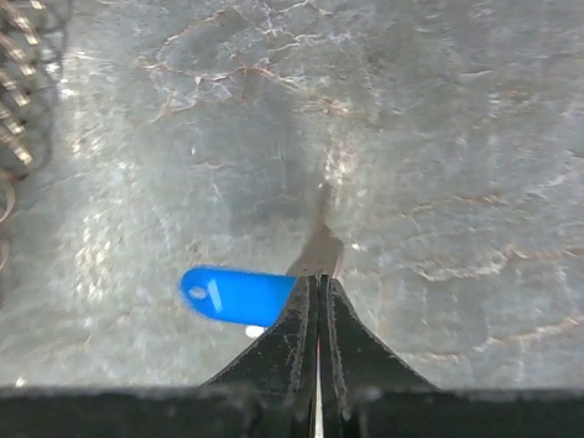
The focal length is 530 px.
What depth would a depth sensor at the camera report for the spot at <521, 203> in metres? 0.212 m.
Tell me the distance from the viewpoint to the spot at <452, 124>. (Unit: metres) 0.200 m.
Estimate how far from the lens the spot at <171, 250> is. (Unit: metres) 0.209 m.
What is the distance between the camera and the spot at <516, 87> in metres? 0.197 m.
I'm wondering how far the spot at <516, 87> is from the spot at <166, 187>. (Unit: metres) 0.136 m.
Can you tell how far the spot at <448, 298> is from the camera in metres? 0.223 m.
